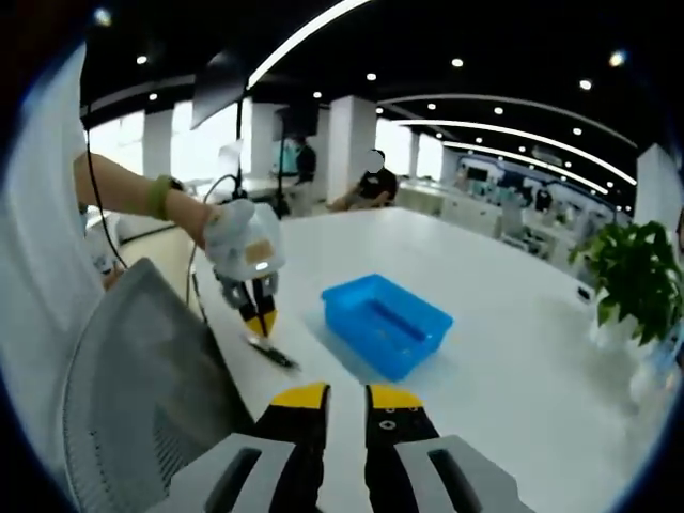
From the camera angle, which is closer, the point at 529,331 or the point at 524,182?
the point at 529,331

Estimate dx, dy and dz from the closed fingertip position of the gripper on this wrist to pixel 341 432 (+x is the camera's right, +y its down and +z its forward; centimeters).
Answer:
(-0.7, 10.3, 7.1)

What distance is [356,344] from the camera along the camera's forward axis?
301 millimetres

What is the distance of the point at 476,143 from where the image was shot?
4.562m

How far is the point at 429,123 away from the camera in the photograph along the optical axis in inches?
171.34

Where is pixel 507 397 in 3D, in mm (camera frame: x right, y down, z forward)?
(225, 168, 219)

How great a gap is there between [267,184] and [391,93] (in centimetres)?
312.3

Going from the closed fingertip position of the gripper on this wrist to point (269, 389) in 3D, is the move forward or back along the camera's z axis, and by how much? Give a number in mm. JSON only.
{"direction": "forward", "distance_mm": 111}

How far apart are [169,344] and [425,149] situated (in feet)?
21.383

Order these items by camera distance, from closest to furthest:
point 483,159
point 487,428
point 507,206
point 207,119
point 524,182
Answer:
point 487,428
point 207,119
point 507,206
point 524,182
point 483,159

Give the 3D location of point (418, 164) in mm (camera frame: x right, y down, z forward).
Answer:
(1980, -2992, 5330)

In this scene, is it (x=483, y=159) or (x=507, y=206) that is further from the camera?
(x=483, y=159)

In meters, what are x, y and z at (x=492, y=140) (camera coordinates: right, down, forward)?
(3.803, -3.481, 4.141)

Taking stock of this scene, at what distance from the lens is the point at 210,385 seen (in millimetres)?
224

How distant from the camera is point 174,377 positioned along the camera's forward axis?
0.579ft

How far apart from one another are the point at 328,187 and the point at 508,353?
184.20 inches

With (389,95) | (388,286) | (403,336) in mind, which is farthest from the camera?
(389,95)

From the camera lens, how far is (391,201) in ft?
8.452

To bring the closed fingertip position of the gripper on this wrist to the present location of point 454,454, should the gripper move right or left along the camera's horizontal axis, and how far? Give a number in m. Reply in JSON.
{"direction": "right", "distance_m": 0.028}

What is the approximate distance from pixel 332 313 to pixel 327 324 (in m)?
0.035

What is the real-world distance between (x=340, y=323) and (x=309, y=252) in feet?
1.094

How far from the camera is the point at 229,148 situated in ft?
2.613

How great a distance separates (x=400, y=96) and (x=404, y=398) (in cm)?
472.1

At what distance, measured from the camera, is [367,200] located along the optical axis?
2425 mm

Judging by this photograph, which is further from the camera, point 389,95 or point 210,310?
point 389,95

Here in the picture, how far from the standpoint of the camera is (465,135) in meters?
4.585

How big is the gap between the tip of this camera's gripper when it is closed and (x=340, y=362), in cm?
17.1
